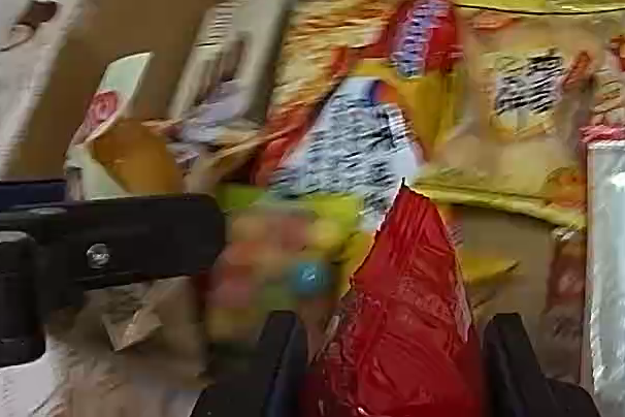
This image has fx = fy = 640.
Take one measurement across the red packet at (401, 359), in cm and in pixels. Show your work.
True size: about 2.8 cm
Opposite edges: (312, 375), (479, 346)
Size in the image = sqrt((479 - 312)^2 + (375 - 346)^2) = 169 px
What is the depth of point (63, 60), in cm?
31.4
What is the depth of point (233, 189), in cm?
31.9
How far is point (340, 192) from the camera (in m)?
0.308
